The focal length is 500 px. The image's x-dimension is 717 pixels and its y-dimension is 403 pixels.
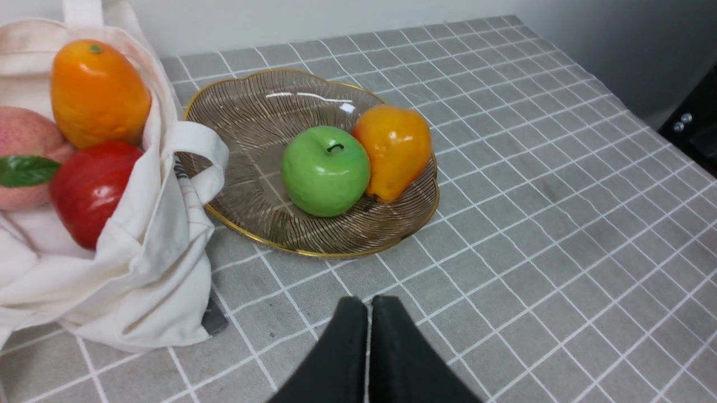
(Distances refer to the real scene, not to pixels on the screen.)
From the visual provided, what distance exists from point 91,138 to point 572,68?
0.744 meters

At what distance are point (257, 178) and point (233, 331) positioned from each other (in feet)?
0.521

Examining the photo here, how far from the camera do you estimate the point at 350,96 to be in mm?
561

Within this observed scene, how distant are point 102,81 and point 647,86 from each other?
4.759ft

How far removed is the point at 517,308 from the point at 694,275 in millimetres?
243

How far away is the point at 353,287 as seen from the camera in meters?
0.429

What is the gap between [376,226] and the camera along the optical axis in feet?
1.550

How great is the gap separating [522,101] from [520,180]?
181mm

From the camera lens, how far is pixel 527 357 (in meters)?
0.425

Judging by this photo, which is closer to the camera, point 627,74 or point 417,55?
point 417,55

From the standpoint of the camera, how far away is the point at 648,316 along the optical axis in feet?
1.613

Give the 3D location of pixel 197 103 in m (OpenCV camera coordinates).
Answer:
(-0.154, -0.098, 0.477)

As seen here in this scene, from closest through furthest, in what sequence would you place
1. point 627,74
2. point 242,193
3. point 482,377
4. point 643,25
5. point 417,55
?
point 482,377, point 242,193, point 417,55, point 643,25, point 627,74

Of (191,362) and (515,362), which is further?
(515,362)

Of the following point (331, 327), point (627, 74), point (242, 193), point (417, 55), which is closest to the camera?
point (331, 327)

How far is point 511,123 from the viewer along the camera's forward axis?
26.45 inches

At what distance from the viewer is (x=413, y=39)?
75.9cm

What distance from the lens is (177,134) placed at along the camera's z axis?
0.347m

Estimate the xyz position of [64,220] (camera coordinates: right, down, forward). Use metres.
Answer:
(-0.198, 0.008, 0.340)

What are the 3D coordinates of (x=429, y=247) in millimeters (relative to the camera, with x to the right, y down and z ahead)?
(66, 38, 486)

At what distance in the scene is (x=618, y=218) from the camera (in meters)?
0.590

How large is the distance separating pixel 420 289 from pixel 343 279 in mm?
70

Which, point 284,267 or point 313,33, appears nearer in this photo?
point 284,267
